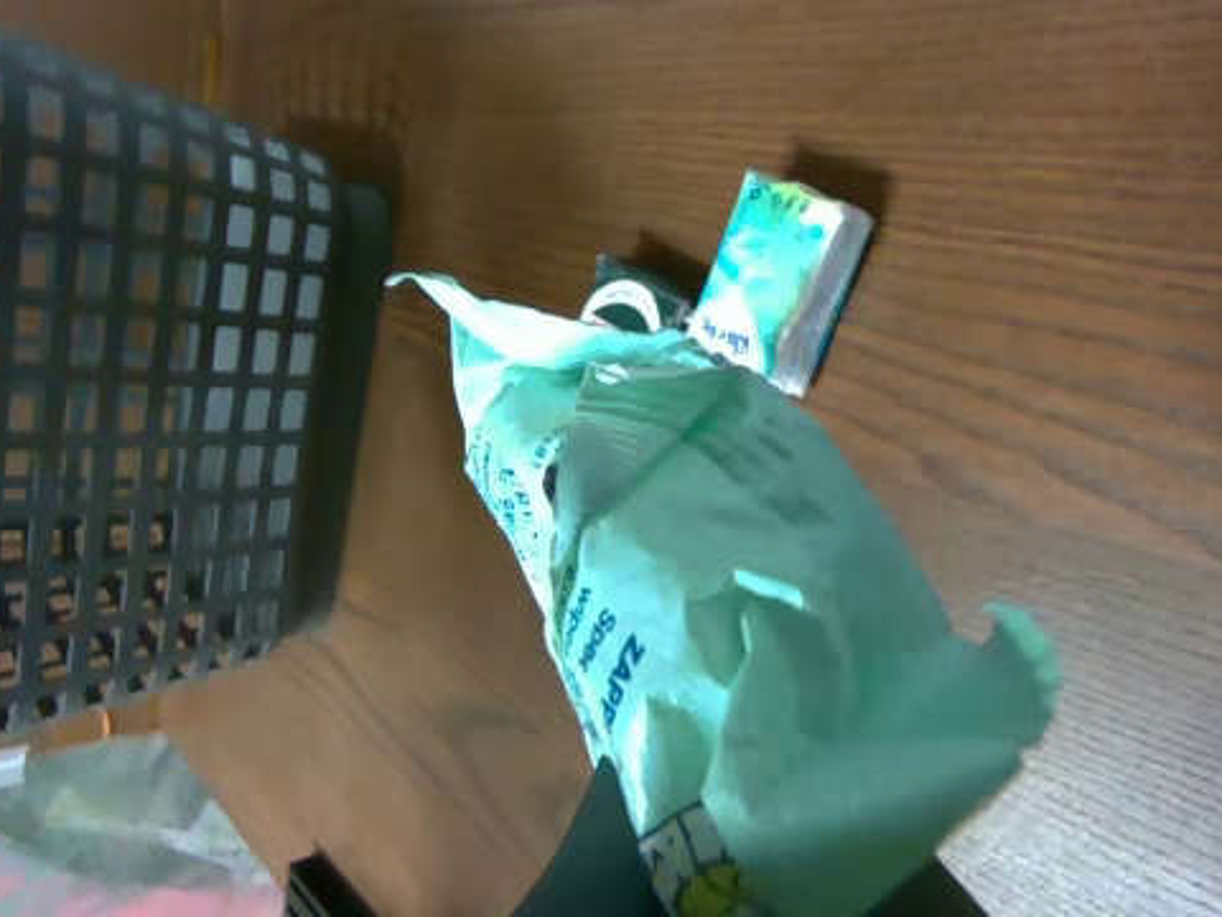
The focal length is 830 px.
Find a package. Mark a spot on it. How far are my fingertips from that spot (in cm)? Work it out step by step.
Where the fingertips would meet: at (708, 758), depth ≈ 9.5 cm
Package: at (795, 238), depth ≈ 30.0 cm
Forward = object depth − fingertip depth = 30.0 − 9.5 = 20.5 cm
Right of the fingertips ≈ 3.1 cm
Down from the fingertips ≈ -11.3 cm
Distance = √(forward² + right² + down²) = √(20.5² + 3.1² + (-11.3)²) = 23.6 cm
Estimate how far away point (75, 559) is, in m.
0.444
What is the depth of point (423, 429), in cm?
51.6
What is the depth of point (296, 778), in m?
0.631
